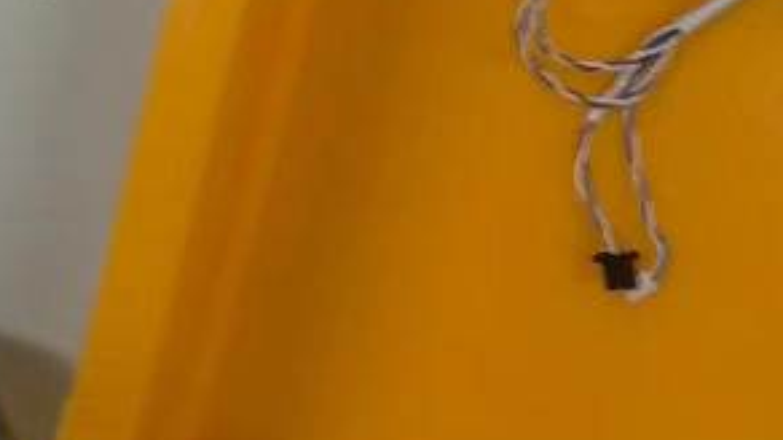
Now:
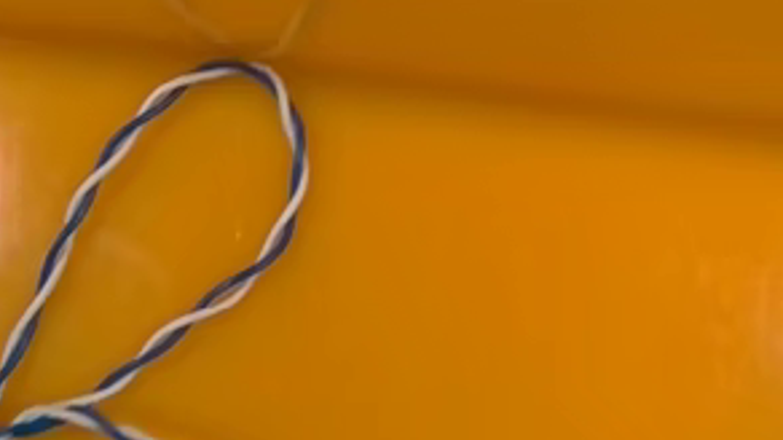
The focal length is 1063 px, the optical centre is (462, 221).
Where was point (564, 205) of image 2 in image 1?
out of view
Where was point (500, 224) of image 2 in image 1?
out of view
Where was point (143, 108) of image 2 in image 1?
out of view
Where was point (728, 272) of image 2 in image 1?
out of view
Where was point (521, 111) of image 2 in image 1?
out of view
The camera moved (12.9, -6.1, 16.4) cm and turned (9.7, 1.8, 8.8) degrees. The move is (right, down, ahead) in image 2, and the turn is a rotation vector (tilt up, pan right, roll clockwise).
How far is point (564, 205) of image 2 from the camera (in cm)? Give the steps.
In image 1: out of view, so can't triangulate
Depth ≈ 14.0 cm
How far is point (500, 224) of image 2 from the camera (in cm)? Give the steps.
In image 1: out of view, so can't triangulate
Depth ≈ 13.9 cm
